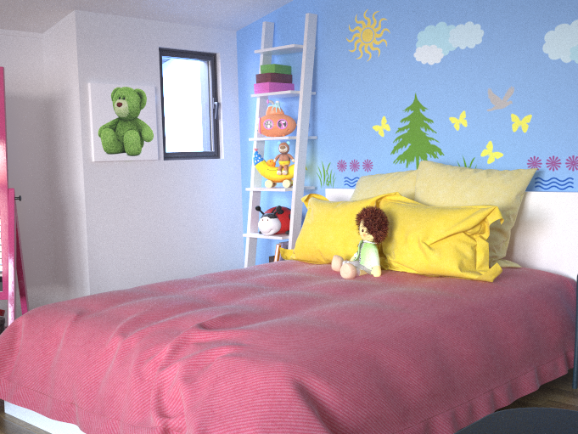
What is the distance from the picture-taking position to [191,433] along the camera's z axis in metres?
2.03

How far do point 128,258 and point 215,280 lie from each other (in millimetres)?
1242

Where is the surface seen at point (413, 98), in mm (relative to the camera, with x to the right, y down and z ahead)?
(685, -647, 4124)

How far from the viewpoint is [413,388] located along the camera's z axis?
238 cm

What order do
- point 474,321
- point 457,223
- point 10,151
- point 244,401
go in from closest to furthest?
point 244,401 < point 474,321 < point 457,223 < point 10,151

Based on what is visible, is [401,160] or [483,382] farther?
[401,160]

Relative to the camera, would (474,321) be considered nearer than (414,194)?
Yes

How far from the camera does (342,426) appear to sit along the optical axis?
214 centimetres

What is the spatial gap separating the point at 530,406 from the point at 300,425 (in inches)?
53.0

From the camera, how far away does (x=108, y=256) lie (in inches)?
172

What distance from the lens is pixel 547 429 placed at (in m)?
0.72

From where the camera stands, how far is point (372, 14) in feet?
14.0

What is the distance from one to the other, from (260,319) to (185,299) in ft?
1.48

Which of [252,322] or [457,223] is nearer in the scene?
[252,322]

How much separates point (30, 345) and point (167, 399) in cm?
87

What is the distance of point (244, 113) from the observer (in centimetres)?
505

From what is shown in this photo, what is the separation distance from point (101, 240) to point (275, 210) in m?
1.04

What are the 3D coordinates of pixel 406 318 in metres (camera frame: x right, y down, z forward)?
(0.41, 0.36, 2.62)

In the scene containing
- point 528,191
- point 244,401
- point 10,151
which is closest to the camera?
point 244,401

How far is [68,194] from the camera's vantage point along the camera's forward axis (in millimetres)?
4370

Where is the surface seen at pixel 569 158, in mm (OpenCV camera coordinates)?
(1329, -278, 3556)

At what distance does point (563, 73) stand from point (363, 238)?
1.24m

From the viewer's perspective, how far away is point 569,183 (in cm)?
356
